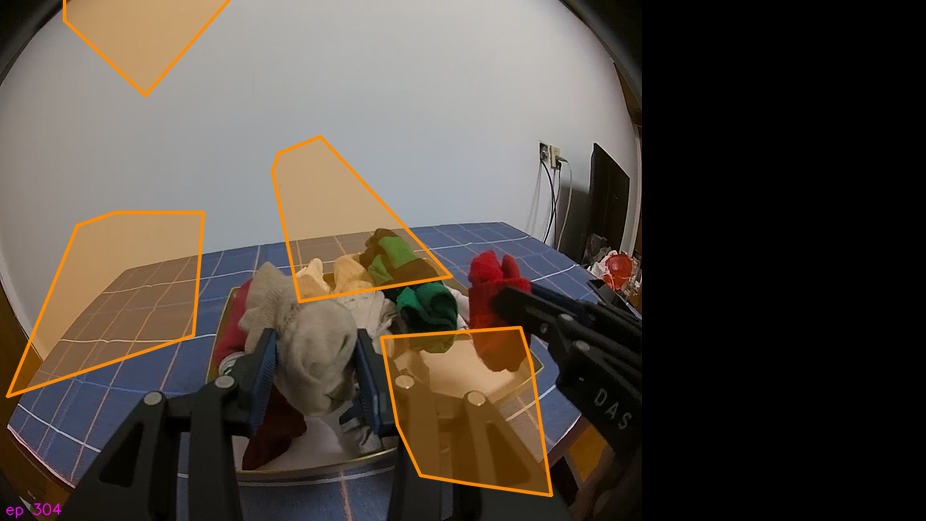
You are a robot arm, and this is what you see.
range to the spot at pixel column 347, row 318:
11 centimeters.
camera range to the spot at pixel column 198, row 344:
28 centimeters.
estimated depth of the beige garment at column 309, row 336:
10 centimeters.
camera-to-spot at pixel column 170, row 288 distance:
43 centimeters.
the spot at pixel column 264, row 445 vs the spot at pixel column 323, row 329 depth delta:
5 centimeters.
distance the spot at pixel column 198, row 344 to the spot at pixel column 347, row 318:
25 centimeters.
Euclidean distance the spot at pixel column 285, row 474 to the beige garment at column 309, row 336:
12 centimeters.
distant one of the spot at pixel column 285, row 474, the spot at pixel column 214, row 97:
The spot at pixel column 214, row 97.
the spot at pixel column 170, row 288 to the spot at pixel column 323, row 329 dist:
43 centimeters.
